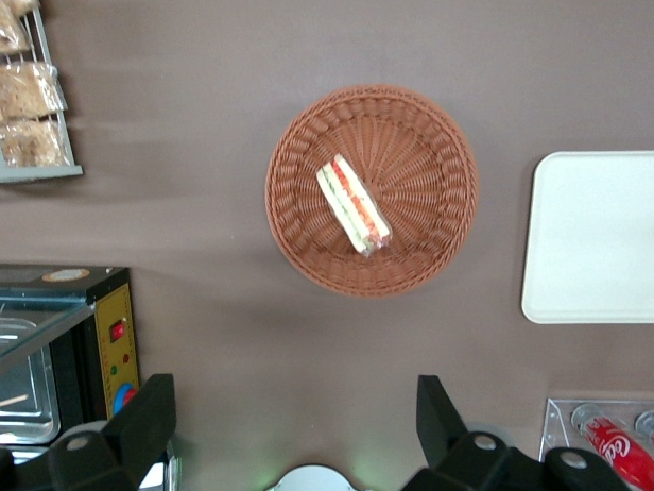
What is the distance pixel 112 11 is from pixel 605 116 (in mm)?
713

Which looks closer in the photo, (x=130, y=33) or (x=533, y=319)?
(x=130, y=33)

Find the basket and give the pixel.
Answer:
[372, 191]

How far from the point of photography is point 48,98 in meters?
0.57

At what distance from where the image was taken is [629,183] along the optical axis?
23.63 inches

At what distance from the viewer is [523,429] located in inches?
27.53

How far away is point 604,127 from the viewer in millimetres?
586

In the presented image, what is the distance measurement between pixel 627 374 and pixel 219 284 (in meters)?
0.69

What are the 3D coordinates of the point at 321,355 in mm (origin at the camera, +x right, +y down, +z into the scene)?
(-10, 183, 683)

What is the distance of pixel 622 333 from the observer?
0.65m

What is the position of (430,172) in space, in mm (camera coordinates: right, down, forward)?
(150, -105, 598)

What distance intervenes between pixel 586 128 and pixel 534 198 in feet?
0.39

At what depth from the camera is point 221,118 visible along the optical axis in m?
0.60

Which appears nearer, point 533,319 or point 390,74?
point 390,74

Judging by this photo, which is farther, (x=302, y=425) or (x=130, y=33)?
(x=302, y=425)

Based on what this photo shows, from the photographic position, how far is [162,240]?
649mm

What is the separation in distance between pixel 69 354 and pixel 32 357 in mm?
83

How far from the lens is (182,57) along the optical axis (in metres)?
0.59
